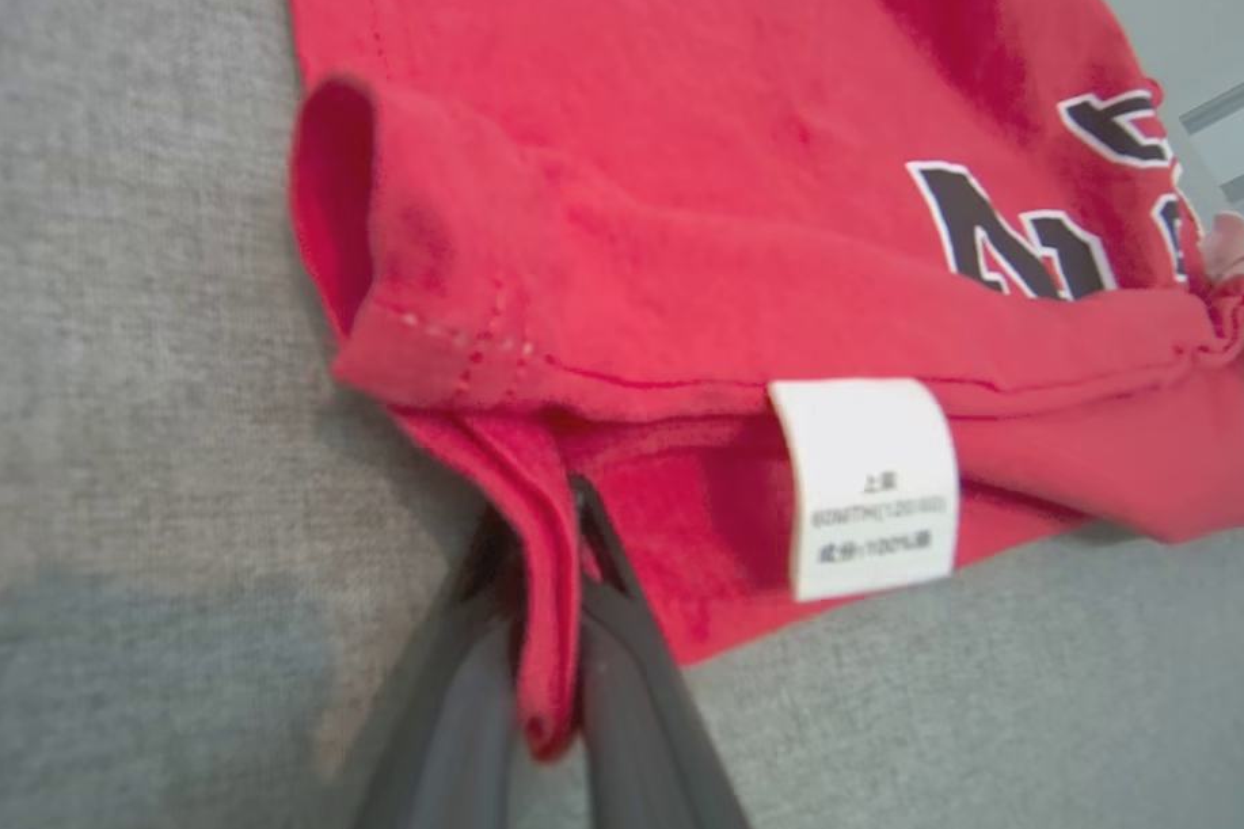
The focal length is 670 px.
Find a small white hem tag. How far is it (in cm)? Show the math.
Location: (864, 423)
Opposite edges: (858, 379), (881, 589)
Span in the image = √((881 - 858)² + (589 - 379)²) = 211 px
Real span ≈ 3.1 cm
Depth = focal length · real span / span in the image = 670 · 3.1 / 211 = 9.8 cm
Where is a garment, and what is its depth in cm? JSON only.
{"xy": [714, 159], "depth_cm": 12.7}
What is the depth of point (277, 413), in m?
0.08
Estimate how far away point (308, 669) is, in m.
0.08
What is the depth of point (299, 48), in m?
0.09
